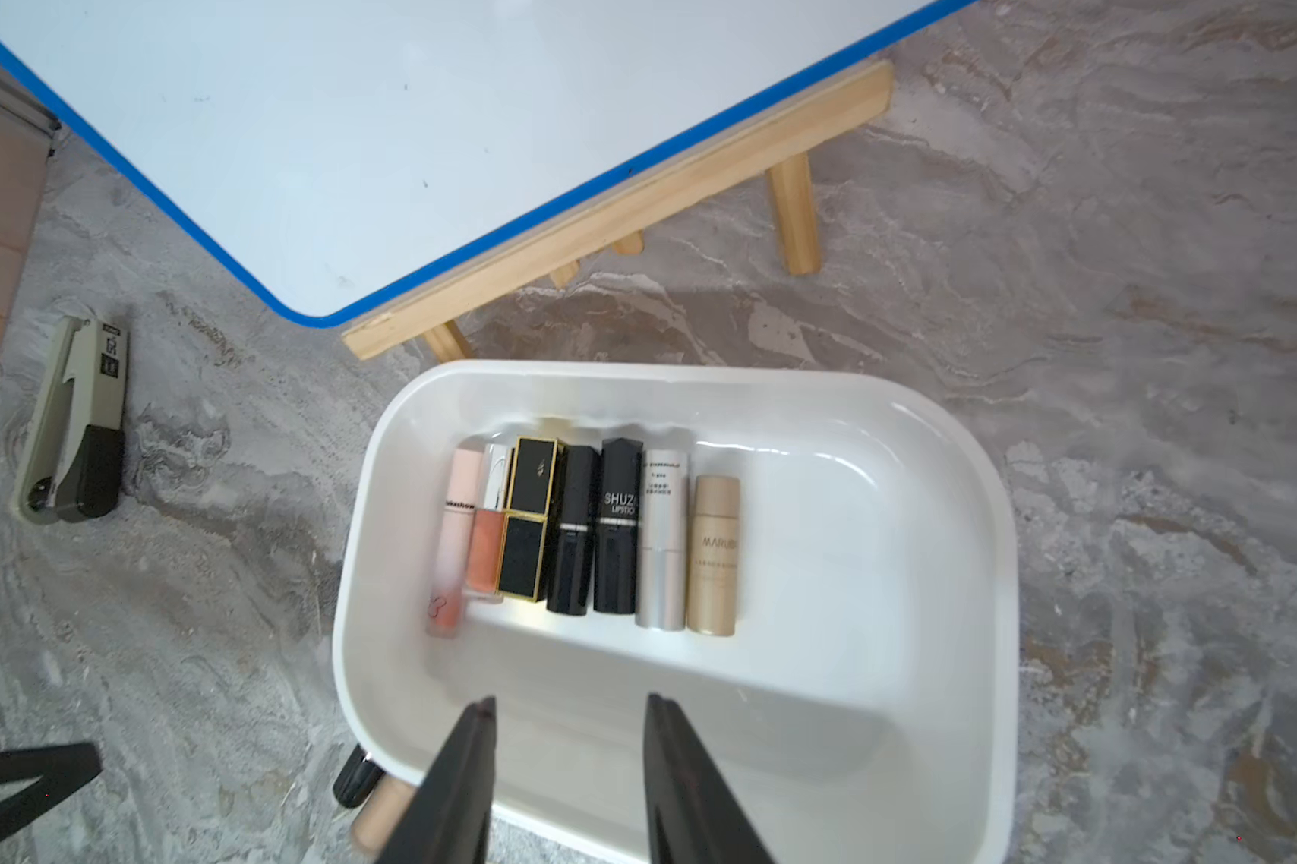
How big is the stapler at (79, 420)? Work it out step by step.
True size ≈ 14.4 cm
Opposite edges: (61, 519), (98, 323)
Apparent size = √((98 − 61)² + (519 − 323)²) = 199 px
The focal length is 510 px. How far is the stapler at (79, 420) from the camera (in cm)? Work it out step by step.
Depth = focal length × true size ÷ apparent size = 510 × 14.4 ÷ 199 = 36.9 cm
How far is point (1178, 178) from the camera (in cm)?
20.8
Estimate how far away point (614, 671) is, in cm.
24.6
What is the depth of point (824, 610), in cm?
21.8
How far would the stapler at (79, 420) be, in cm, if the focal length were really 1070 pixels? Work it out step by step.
Depth = focal length × true size ÷ apparent size = 1070 × 14.4 ÷ 199 = 77.4 cm
